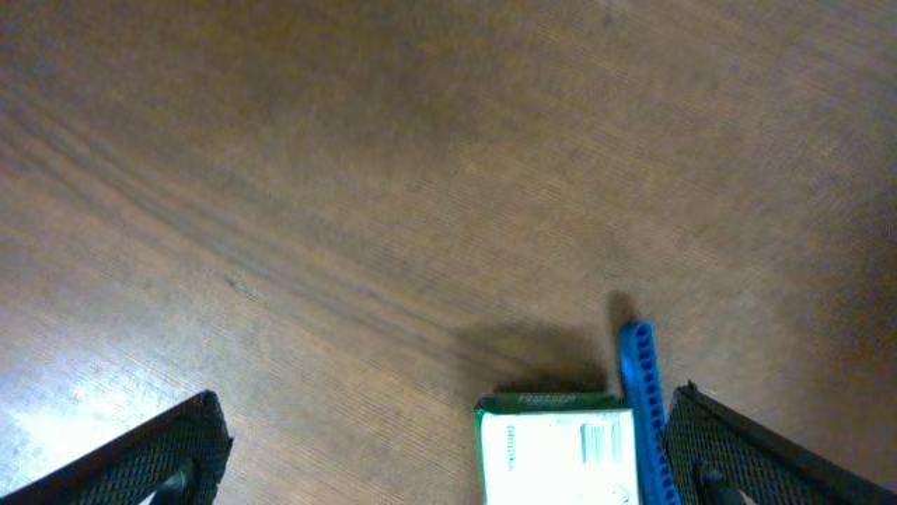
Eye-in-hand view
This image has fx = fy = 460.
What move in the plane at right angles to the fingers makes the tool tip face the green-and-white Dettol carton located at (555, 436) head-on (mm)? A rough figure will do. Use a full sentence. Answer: Before approaching the green-and-white Dettol carton located at (555, 436), the arm must first move 37 millimetres right and 54 millimetres down.
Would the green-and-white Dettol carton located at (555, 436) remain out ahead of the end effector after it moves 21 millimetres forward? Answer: Yes
